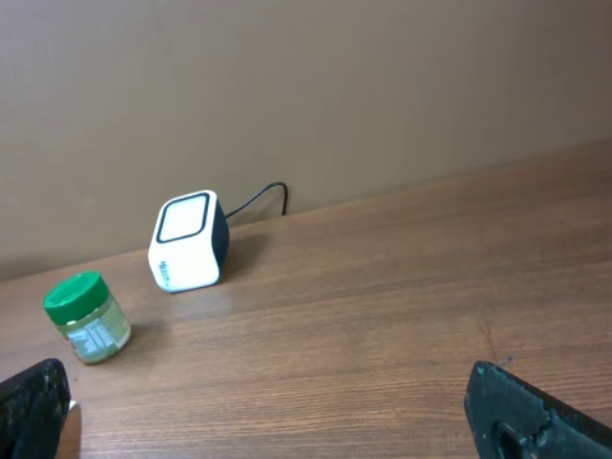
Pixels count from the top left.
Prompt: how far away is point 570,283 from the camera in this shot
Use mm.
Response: 364 millimetres.

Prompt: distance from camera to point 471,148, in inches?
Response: 23.3 inches.

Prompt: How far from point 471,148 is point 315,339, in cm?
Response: 37.0 centimetres.

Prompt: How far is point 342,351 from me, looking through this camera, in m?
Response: 0.359 metres.

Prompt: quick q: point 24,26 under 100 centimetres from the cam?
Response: Yes.

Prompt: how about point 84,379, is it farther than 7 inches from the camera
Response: Yes.

